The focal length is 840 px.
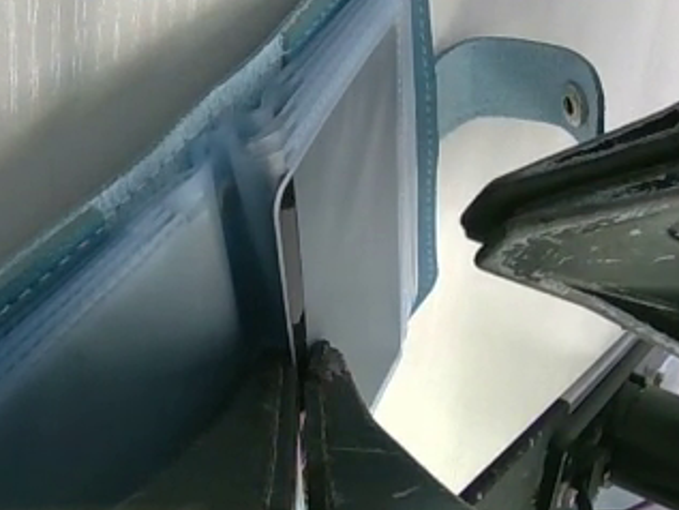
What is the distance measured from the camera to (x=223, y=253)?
0.128 metres

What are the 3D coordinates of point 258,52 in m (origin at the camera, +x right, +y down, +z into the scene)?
(-0.013, -0.033, 0.135)

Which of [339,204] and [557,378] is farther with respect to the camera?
[557,378]

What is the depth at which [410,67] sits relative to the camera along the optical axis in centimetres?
17.5

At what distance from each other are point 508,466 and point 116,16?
0.295m

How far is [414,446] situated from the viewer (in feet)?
0.861

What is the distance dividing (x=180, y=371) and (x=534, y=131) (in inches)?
6.67

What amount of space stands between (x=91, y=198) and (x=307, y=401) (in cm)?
4.2

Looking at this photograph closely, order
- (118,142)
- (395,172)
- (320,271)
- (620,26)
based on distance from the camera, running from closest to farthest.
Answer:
(118,142) < (320,271) < (395,172) < (620,26)

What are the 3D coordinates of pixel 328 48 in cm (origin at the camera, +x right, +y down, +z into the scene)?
(-0.2, -3.5, 14.2)

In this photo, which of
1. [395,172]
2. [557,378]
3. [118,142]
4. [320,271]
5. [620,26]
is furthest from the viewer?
[557,378]

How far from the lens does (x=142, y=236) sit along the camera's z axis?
0.114m

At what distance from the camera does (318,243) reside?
0.498ft

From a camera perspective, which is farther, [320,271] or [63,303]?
[320,271]

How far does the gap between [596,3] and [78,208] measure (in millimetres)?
213

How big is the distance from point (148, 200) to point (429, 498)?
0.058 meters

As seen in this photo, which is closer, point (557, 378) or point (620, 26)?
point (620, 26)

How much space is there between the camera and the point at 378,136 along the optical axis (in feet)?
0.547

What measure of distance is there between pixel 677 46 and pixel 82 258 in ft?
1.136

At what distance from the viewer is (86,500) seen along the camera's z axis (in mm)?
115

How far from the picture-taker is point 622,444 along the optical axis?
46.8 cm

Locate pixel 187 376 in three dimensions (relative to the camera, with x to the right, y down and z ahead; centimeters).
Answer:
(-2.4, 1.9, 12.8)

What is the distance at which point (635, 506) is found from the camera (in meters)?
0.511
